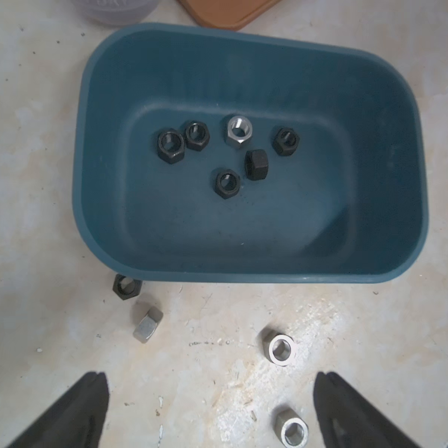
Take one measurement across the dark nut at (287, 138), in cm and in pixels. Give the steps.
Physical size ≈ 2.5 cm
Edge pixels: (280, 155), (292, 129)
Size in the image = √((292 − 280)² + (155 − 129)²) = 29 px
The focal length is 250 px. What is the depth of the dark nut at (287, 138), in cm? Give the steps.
Depth = focal length × physical size / size in the image = 250 × 2.5 / 29 = 21.6 cm
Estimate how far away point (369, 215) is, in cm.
22.1
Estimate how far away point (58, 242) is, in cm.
20.7
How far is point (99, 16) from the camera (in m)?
0.20
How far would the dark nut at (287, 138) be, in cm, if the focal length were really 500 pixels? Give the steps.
Depth = focal length × physical size / size in the image = 500 × 2.5 / 29 = 43.1 cm
